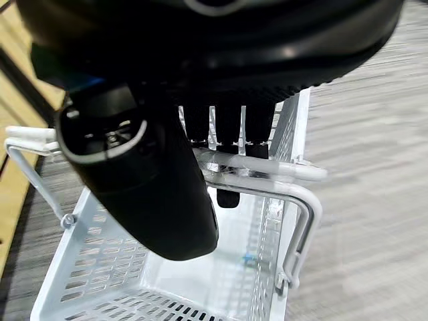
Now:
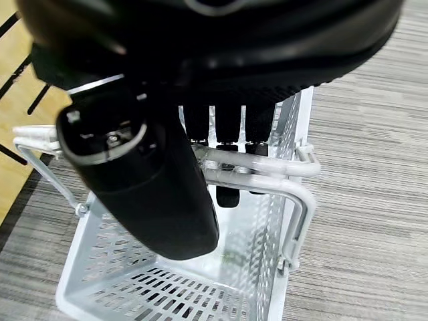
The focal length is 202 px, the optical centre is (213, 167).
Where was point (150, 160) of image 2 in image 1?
on the gripper
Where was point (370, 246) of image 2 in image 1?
[325, 201]
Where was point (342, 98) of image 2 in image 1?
hidden
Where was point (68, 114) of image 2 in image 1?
on the gripper
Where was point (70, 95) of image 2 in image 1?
on the gripper
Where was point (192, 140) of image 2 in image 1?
on the gripper
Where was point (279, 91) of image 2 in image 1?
on the gripper
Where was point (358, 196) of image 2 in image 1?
hidden
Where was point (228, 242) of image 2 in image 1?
hidden
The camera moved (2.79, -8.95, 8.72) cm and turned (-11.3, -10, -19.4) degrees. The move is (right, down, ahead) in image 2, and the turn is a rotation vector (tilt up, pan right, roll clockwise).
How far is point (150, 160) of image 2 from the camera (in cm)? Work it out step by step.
Match in image 1: it moves with the camera, so can't triangulate
Estimated depth ≈ 5.4 cm
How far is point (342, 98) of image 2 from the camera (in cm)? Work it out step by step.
Match in image 1: hidden, so can't triangulate
Estimated depth ≈ 84.0 cm
